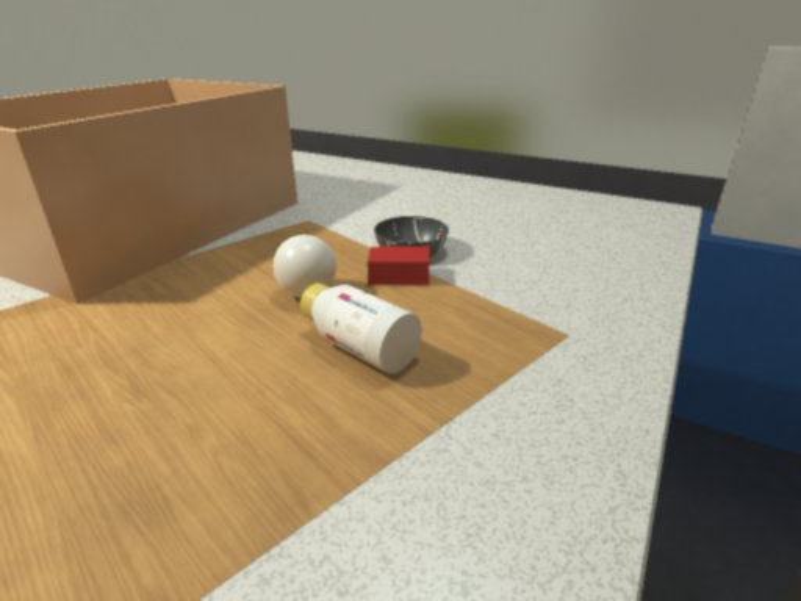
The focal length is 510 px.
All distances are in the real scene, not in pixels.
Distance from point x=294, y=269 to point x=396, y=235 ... 177 millimetres
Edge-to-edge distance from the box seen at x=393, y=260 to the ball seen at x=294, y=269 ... 29 millimetres
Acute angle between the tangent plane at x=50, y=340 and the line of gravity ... 90°
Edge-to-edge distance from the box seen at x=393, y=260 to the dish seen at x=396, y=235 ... 5 millimetres
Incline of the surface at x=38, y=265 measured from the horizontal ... 90°
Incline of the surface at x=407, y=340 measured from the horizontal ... 90°
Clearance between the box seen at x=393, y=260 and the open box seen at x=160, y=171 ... 200 millimetres
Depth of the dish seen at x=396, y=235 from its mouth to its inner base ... 24 millimetres
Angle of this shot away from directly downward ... 61°
